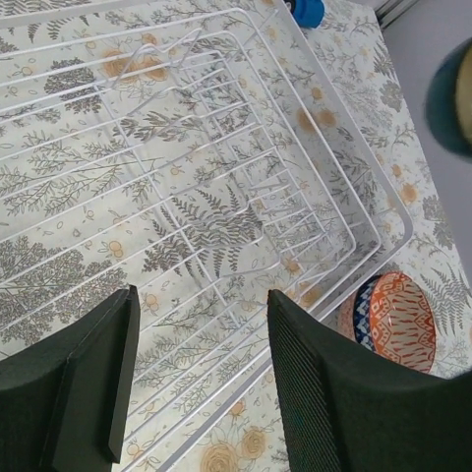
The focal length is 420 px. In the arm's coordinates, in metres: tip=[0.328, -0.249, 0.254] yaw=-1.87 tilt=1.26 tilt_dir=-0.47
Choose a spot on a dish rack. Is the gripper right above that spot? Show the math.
Dish rack: at (83, 197)
Where the gripper would land: (61, 348)
Offset right in the image ≈ 0.003 m
Offset up in the image ≈ 0.137 m
Image right, in the arm's axes = (cos(yaw), sin(yaw)) = (cos(-1.87), sin(-1.87)) = (-0.295, -0.956)
Image up, in the arm's axes = (-sin(yaw), cos(yaw)) = (0.956, -0.295)
Move = offset right × image right + offset up × image up = 0.003 × (-0.295, -0.956) + 0.137 × (0.956, -0.295) = (0.130, -0.043) m
New position = tip + move = (0.328, -0.249) + (0.130, -0.043) = (0.458, -0.292) m
Distance to move = √(0.130² + (-0.043)²) = 0.137 m
Lined up (within 0.02 m)? 0.137 ≥ 0.02, so no
